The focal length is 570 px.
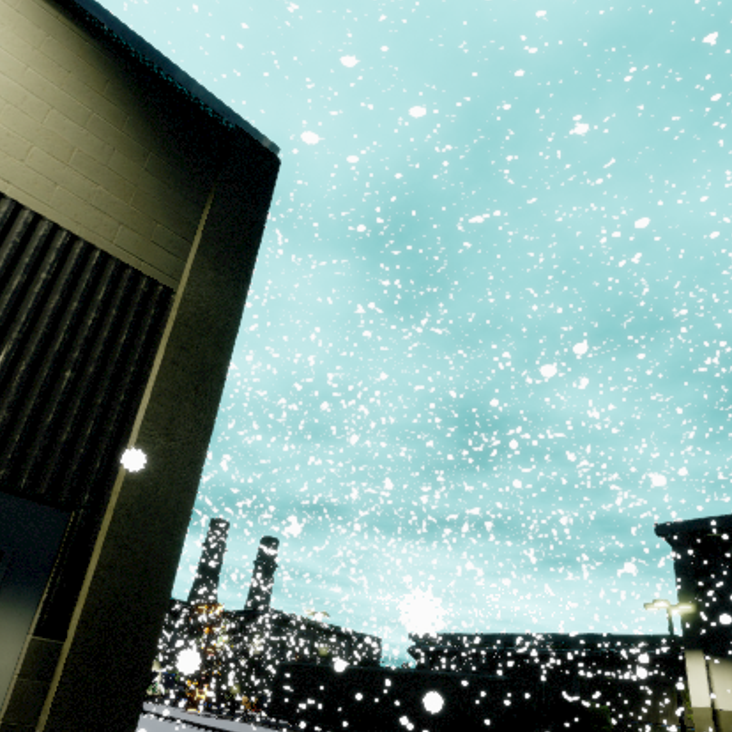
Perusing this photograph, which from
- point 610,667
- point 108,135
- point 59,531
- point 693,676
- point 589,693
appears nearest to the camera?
point 59,531

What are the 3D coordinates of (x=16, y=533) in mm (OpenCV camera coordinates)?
(-2809, 1341, 4145)

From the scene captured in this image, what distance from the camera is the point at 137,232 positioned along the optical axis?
583cm

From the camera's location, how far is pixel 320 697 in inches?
1008

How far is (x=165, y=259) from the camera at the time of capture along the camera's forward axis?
234 inches

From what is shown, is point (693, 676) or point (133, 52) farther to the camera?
point (693, 676)

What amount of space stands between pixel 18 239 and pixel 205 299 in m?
1.77

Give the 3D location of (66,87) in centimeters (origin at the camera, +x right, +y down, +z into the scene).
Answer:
(-308, -278, 586)

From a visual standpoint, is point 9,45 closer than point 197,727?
Yes

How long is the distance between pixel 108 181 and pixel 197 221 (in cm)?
99

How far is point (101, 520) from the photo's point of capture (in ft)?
14.8

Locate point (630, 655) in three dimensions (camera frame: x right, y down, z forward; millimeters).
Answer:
(20124, 22502, 43298)

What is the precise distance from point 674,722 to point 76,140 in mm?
42572

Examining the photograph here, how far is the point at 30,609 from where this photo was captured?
4.01 meters

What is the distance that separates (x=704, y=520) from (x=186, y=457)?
39.0m

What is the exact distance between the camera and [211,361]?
223 inches

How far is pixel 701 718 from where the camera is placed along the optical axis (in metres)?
31.2

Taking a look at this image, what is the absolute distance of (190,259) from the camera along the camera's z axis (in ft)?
20.0

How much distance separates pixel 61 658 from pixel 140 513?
125 cm

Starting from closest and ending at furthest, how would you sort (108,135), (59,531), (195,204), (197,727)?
1. (59,531)
2. (108,135)
3. (195,204)
4. (197,727)

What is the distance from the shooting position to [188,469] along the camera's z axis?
505 cm

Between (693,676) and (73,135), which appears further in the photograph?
(693,676)

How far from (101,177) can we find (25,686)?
15.5 feet
